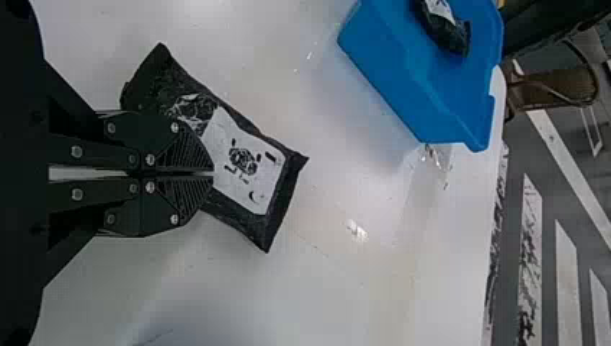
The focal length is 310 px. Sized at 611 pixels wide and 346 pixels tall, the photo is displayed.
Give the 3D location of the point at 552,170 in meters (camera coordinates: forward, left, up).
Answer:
(3.461, -2.704, 0.008)

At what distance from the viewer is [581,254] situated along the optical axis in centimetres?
339.4

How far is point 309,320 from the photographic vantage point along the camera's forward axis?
0.851 feet

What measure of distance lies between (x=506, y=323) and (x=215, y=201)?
97.53 inches

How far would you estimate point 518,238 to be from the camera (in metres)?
2.456

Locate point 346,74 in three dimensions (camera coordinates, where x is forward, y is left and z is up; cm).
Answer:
(35.8, -4.1, 11.2)

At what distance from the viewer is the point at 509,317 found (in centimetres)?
207.4

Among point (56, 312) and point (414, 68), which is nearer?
point (56, 312)

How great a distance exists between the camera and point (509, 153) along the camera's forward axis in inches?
108.60

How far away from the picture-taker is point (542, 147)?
3437 mm

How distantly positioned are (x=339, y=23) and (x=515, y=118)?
3383mm

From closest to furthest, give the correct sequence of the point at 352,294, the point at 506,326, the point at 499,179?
the point at 352,294 → the point at 506,326 → the point at 499,179

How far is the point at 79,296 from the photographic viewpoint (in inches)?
6.74

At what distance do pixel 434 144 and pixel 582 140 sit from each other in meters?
6.069

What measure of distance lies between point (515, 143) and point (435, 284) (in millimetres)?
3110

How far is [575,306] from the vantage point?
291.7 centimetres

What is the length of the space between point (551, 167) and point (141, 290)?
4.306m

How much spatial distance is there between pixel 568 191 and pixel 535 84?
2.751 m

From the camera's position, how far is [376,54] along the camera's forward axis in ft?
1.107

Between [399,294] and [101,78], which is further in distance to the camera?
[399,294]

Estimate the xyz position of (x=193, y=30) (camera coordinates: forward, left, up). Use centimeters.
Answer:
(24.9, 9.3, 11.3)

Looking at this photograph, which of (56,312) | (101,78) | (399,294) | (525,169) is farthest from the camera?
(525,169)

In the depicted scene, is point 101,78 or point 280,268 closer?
point 101,78
